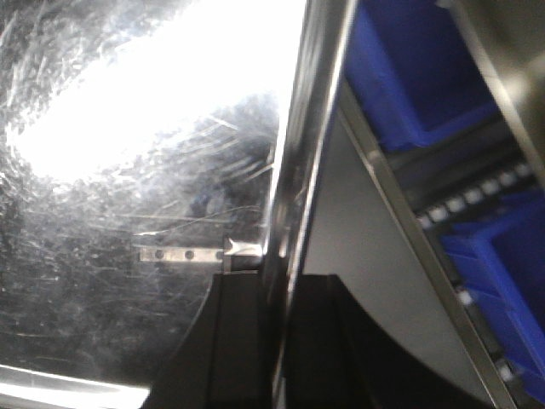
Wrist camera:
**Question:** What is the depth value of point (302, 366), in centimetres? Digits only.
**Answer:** 8.0

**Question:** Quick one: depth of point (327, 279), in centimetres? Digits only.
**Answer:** 10.7

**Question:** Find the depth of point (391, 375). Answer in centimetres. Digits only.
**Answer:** 7.0

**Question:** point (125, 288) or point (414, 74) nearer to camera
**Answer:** point (125, 288)

